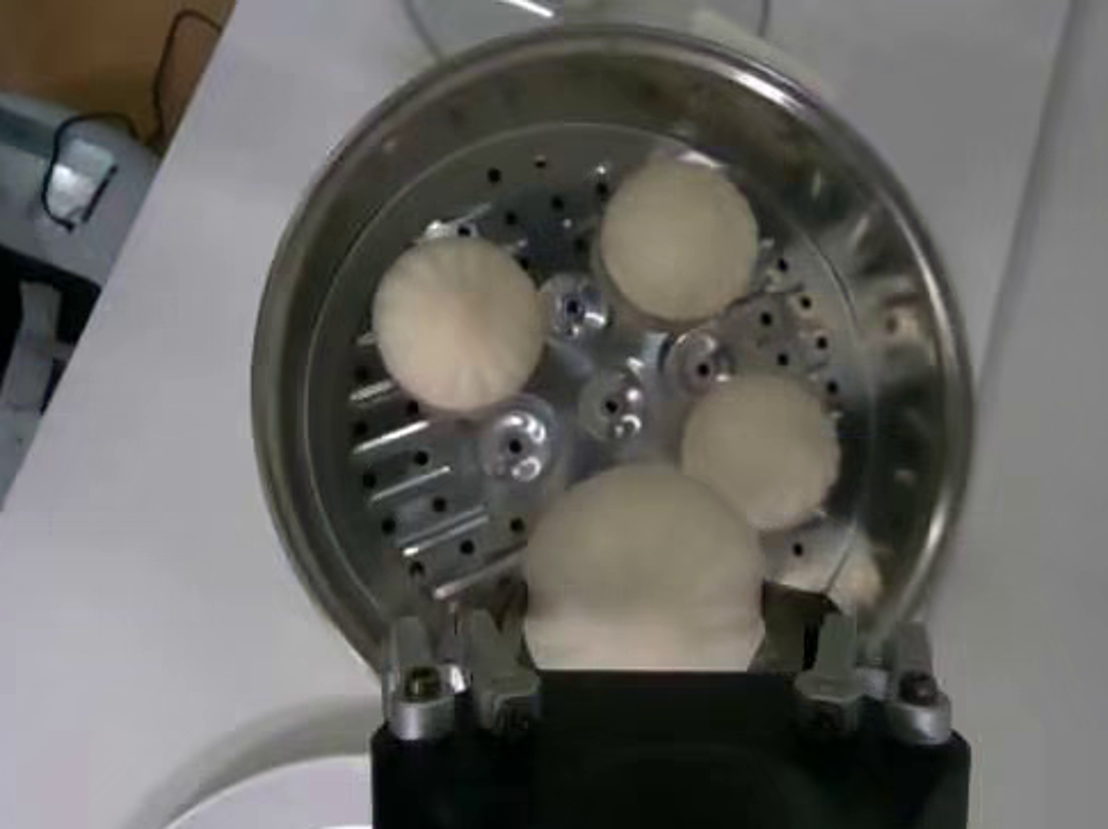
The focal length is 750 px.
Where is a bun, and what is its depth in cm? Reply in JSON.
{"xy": [643, 565], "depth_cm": 22.6}
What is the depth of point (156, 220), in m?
0.468
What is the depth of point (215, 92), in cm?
48.4
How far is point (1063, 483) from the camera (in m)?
0.528
